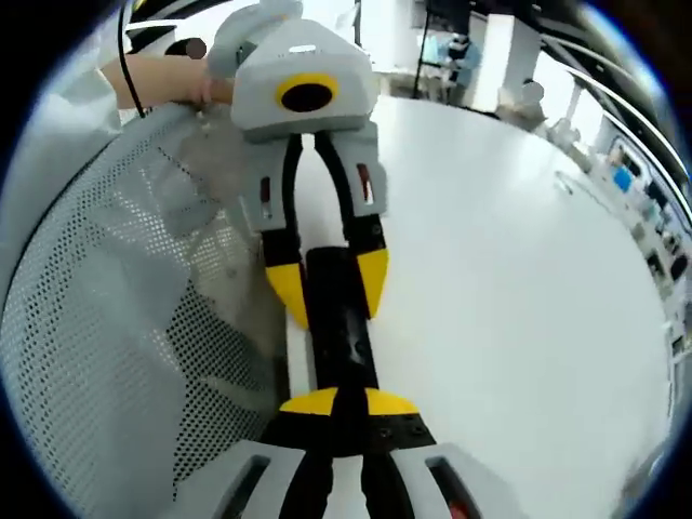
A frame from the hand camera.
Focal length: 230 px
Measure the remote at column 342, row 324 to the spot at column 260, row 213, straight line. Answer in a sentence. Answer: The remote at column 342, row 324 and the spot at column 260, row 213 are 87 mm apart.
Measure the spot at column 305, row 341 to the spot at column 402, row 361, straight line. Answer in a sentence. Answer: The spot at column 305, row 341 and the spot at column 402, row 361 are 71 mm apart.
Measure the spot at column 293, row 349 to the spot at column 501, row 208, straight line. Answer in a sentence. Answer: The spot at column 293, row 349 and the spot at column 501, row 208 are 310 mm apart.
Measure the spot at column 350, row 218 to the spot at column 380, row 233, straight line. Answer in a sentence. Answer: The spot at column 350, row 218 and the spot at column 380, row 233 are 20 mm apart.
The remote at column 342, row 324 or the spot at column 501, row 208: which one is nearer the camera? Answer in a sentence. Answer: Of the remote at column 342, row 324 and the spot at column 501, row 208, nearest the camera position is the remote at column 342, row 324.
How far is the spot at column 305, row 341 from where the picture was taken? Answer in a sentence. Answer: Seen from the camera, the spot at column 305, row 341 lies at a depth of 156 mm.
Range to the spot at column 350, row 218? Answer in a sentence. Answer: The spot at column 350, row 218 lies at roughly 135 mm from the camera.
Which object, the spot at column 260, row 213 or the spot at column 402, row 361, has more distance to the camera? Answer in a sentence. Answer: In this photo, of the spot at column 260, row 213 and the spot at column 402, row 361, the more distant one is the spot at column 402, row 361.
